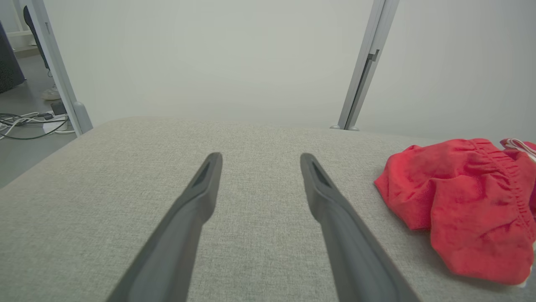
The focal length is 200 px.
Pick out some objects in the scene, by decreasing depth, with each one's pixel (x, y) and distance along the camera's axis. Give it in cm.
- white shoe: [52, 93], 127.5 cm
- red cloth: [476, 199], 17.3 cm

